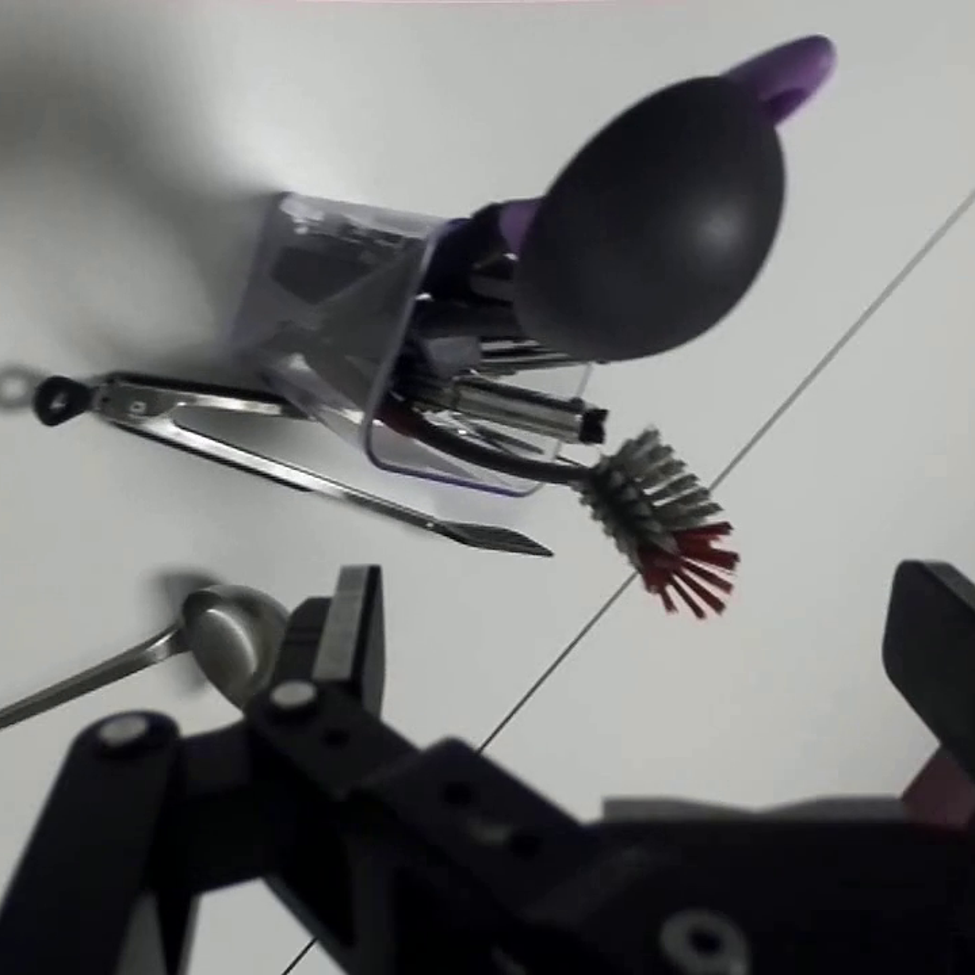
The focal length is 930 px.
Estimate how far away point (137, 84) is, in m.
0.427
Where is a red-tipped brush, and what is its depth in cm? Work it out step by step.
Position in the image: (647, 499)
Opposite edges: (628, 560), (710, 500)
Apparent span = sqrt((710 - 628)**2 + (560 - 500)**2) = 102 px
True span ~ 4.2 cm
Distance = focal length * true span / apparent span = 930 * 4.2 / 102 = 38.3 cm
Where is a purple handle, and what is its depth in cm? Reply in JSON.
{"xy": [786, 72], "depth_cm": 26.4}
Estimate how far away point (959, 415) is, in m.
0.964
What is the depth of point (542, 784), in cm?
77.8
